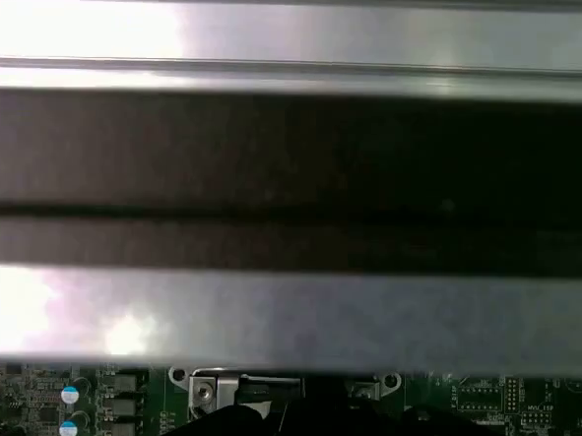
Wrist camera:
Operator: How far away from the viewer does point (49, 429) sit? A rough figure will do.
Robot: 17 centimeters.
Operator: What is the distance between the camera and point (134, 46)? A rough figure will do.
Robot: 20 centimeters.
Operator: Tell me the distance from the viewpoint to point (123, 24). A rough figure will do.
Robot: 21 centimeters.
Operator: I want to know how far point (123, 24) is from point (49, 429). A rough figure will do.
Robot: 20 centimeters.
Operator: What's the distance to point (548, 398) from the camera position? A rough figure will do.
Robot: 17 centimeters.
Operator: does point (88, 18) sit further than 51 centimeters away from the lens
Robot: No.
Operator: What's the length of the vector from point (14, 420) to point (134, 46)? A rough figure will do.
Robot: 19 centimeters.
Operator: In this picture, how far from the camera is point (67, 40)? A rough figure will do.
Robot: 21 centimeters.
